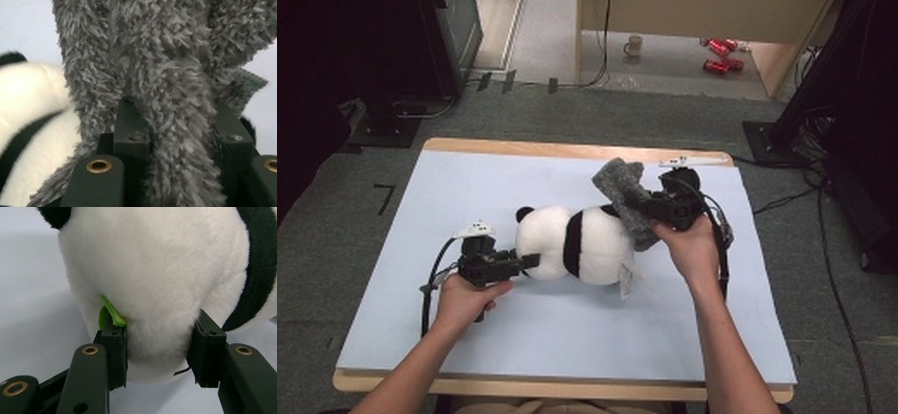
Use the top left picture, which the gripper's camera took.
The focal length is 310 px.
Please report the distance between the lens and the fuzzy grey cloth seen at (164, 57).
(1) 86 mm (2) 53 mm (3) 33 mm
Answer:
1
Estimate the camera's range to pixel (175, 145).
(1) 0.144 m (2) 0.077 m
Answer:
2
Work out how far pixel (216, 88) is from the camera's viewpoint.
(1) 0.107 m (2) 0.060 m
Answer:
1
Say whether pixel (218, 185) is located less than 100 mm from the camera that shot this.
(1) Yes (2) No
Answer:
1
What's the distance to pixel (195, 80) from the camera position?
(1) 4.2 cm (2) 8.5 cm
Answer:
2
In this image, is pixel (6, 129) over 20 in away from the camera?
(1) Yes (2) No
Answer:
2
